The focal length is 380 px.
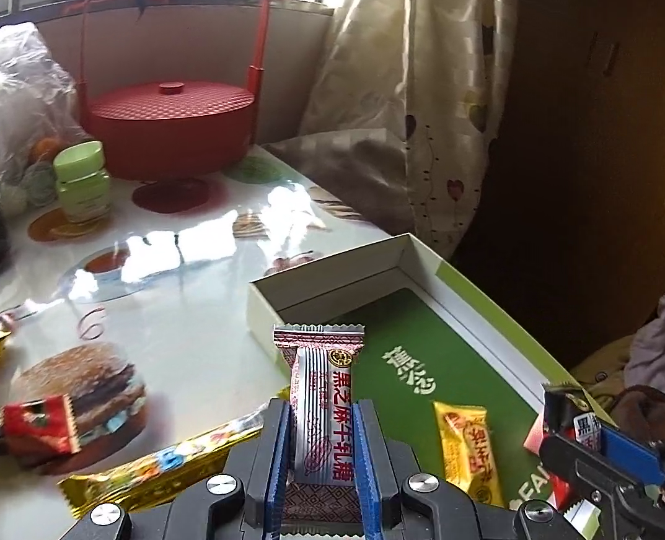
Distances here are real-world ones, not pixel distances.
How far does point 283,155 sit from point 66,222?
1.473 ft

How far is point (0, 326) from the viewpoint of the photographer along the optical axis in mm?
196

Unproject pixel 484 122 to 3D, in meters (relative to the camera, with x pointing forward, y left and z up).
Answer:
(0.624, -0.277, 0.276)

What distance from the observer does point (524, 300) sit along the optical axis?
36.27 inches

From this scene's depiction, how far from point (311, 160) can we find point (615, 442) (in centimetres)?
62.5

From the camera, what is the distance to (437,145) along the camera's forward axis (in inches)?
25.38

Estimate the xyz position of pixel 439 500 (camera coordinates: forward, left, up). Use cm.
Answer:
(6.9, -2.4, -4.9)

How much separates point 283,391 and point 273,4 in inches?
26.77

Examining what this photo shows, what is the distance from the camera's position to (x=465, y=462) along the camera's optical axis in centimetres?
17.6

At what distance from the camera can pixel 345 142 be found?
65.3 centimetres

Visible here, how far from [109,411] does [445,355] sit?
223 millimetres

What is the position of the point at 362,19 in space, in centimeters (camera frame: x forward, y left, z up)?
(63.2, -6.4, 49.6)

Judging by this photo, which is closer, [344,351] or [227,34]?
[344,351]

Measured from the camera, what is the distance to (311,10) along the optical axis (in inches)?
24.85

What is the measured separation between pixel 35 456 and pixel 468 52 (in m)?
0.76

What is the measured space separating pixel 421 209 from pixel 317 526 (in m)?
0.62

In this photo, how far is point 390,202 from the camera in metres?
0.66

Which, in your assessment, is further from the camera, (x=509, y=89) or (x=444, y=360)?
(x=509, y=89)

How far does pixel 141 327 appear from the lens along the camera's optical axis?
228mm

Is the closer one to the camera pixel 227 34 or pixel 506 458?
pixel 506 458

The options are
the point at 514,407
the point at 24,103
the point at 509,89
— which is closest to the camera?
the point at 514,407

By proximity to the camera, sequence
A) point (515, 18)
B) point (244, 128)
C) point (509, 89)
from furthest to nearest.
point (509, 89) → point (515, 18) → point (244, 128)

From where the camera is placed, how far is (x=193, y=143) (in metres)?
0.38
